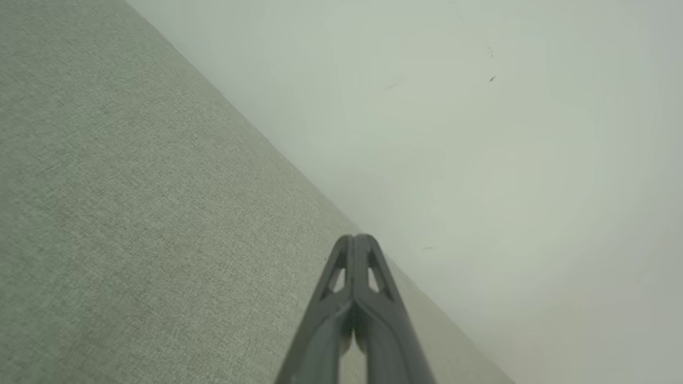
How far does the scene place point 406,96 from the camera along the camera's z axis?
51.2cm

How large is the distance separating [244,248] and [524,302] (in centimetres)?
63.0

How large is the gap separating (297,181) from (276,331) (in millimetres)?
189

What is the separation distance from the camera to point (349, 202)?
0.60 metres

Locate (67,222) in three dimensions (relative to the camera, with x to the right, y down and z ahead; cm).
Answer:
(-12.9, 1.4, 16.8)

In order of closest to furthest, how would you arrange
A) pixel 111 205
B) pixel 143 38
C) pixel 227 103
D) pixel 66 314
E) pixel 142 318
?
pixel 66 314 < pixel 142 318 < pixel 111 205 < pixel 143 38 < pixel 227 103

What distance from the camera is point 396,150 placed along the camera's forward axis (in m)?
0.55

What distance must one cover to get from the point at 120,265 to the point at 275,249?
11.2 centimetres

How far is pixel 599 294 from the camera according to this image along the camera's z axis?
0.66 meters

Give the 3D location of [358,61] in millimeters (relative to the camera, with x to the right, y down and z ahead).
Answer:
(23, -176, 495)

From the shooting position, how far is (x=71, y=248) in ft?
0.53

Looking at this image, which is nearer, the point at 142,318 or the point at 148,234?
the point at 142,318

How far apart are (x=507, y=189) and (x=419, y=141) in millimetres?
167

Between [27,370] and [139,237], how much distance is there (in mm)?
78

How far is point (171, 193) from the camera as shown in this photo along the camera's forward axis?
8.90 inches

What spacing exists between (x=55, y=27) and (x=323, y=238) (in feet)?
0.83

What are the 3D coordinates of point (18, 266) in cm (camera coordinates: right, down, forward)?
(-13.1, 3.0, 14.3)

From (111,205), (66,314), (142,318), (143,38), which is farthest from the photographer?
(143,38)

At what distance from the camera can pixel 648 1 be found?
430 mm

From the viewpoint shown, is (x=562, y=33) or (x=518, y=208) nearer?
(x=562, y=33)

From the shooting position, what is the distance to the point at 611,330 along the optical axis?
0.70m

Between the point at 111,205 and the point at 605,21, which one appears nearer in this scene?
the point at 111,205

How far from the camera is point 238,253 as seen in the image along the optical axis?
0.24 metres
